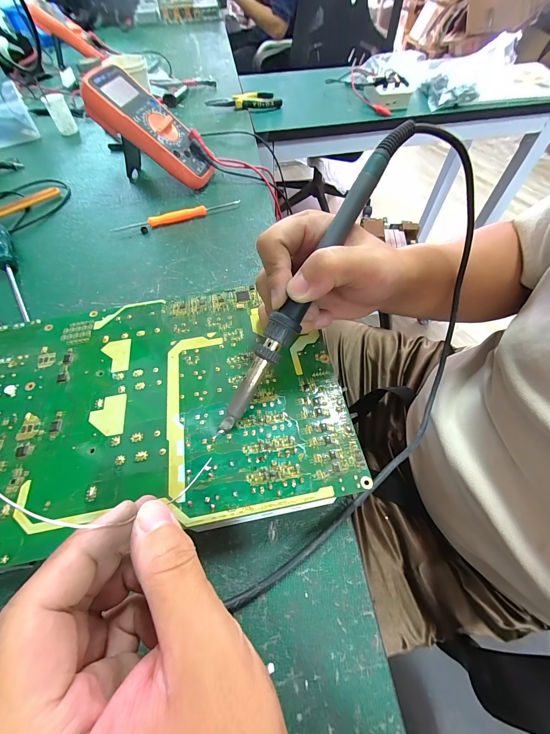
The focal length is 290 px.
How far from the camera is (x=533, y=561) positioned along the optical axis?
21.6 centimetres

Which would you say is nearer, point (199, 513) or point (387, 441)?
point (199, 513)

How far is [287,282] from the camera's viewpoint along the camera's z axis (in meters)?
0.19

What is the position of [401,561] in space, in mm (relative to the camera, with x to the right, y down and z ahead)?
(151, 233, 349)

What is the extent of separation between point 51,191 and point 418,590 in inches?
28.56

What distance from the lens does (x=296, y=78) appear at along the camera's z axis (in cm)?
74.0

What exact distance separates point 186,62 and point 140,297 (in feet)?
3.06

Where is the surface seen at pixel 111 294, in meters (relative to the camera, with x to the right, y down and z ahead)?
(-0.187, -0.083, 0.333)

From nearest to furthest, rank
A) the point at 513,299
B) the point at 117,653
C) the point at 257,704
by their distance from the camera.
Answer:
the point at 257,704 → the point at 117,653 → the point at 513,299

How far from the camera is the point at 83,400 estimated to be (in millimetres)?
222

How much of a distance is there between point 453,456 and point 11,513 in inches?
14.19

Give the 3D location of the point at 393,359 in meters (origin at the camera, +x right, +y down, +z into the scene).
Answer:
(0.202, -0.013, 0.497)

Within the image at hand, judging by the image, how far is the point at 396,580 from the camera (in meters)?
0.34

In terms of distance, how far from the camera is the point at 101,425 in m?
0.21

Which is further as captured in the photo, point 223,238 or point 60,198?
point 60,198

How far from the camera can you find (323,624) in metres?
0.17

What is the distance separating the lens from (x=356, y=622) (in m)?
0.17

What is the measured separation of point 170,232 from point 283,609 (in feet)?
1.36

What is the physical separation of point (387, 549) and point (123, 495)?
0.32 m

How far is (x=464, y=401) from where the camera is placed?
0.33m

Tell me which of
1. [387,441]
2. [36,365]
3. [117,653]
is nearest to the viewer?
[117,653]

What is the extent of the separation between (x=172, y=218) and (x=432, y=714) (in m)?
1.15

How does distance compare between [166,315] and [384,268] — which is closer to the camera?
[384,268]
